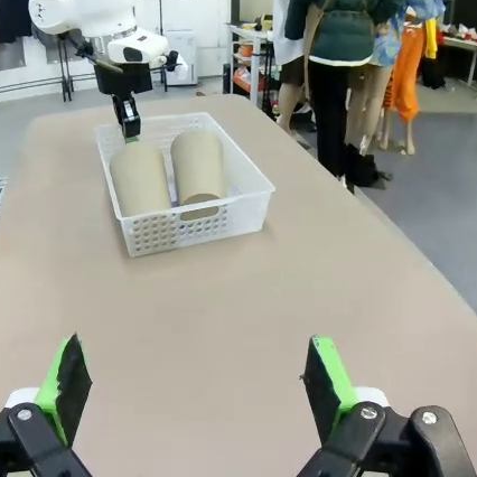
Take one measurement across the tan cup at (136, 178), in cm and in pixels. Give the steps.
Actual size ≈ 7.3 cm
Endpoints: (114, 182), (165, 173)
Apparent size = √((165 - 114)² + (182 - 173)²) = 52 px
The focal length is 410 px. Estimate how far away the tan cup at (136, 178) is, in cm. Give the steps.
Distance = focal length × actual size / apparent size = 410 × 7.3 / 52 = 57.6 cm
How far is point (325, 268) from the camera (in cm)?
50.7
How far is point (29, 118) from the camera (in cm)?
337.7
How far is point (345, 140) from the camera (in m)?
2.351
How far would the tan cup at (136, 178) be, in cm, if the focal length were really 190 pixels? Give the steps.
Distance = focal length × actual size / apparent size = 190 × 7.3 / 52 = 26.7 cm
